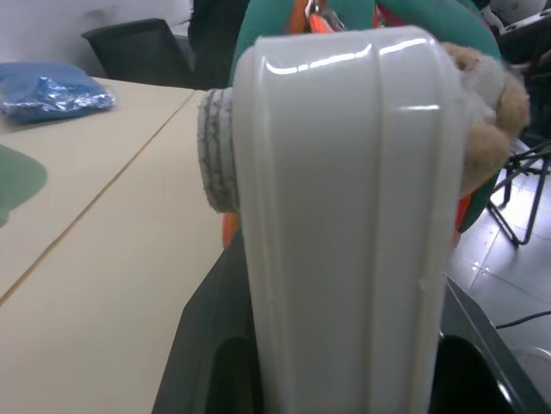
Q1. How far from the camera would you say the point at (x=98, y=205) is (mm)? Tell me briefly.
A1. Relative to the camera, the point at (x=98, y=205) sits at a depth of 354 mm.

Q2. How far from the camera would you say the point at (x=140, y=145) is (mm)? Tell me briefly.
A2. Relative to the camera, the point at (x=140, y=145) sits at a depth of 454 mm.

Q3. How far from the camera would you say the point at (x=205, y=163) is (mm)? Tell me briefly.
A3. Relative to the camera, the point at (x=205, y=163) sits at a depth of 63 mm.

Q4. How far from the camera would you say the point at (x=236, y=292) is (mm)? Tell me briefly.
A4. Relative to the camera, the point at (x=236, y=292) sits at a depth of 66 mm.

Q5. How far from the camera would you say the point at (x=485, y=333) is (mm)? Tell me briefly.
A5. Relative to the camera, the point at (x=485, y=333) sits at a depth of 64 mm.

